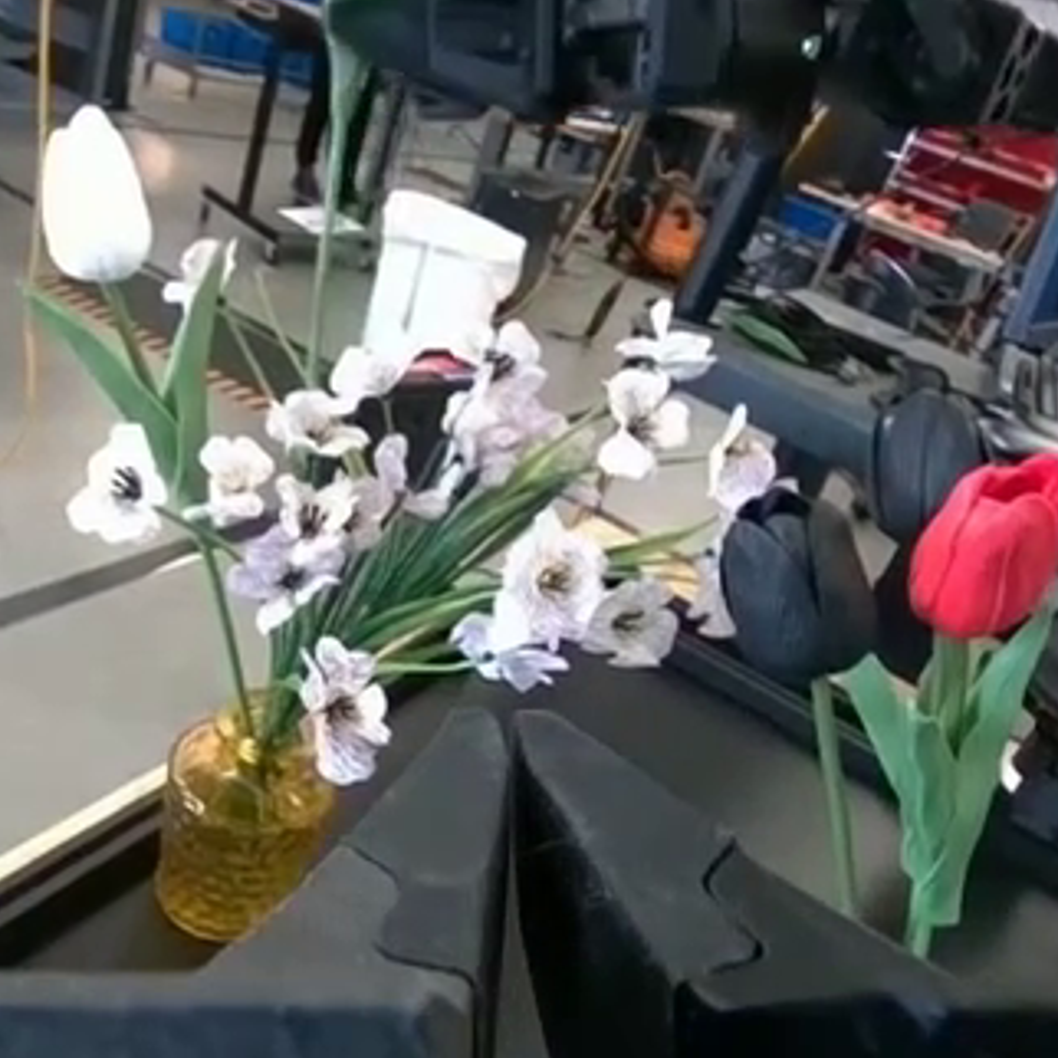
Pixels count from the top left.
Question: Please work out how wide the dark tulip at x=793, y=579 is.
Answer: Roughly 3.2 centimetres.

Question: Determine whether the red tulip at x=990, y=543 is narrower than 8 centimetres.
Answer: Yes

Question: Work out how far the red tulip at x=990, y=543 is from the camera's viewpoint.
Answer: Around 24.7 centimetres.

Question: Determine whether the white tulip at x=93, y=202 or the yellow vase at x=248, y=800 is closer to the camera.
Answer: The white tulip, it seems.

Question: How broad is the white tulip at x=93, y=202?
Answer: I'd say 3.0 centimetres.

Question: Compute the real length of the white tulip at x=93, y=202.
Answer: It comes to about 5.0 centimetres.

